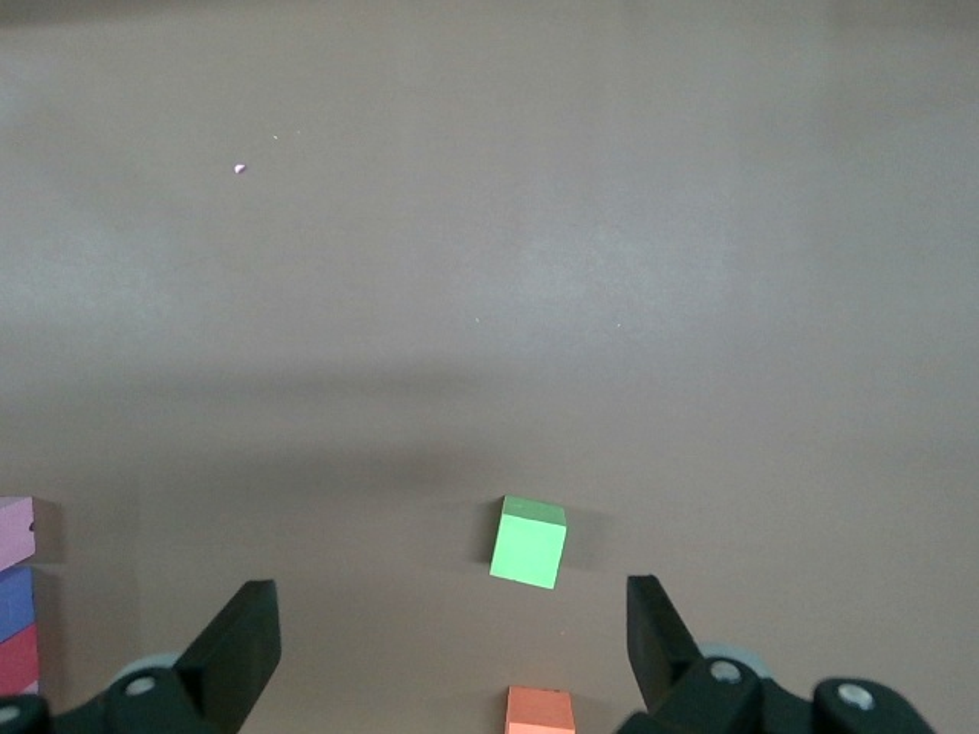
Splitting the image with a vertical line between the pink block at [16, 508] and the orange block at [536, 710], is the pink block at [16, 508] in the left or right part?
Answer: left
A box must be placed so both the green cube at [531, 531] and the pink block at [16, 508] are to its right in the image. Which one should it sit just beside, the pink block at [16, 508] or the green cube at [531, 531]?
Answer: the pink block
Scanning the photo from top to bottom, which of the green cube at [531, 531] or the orange block at [536, 710] would you reach first?
Answer: the green cube
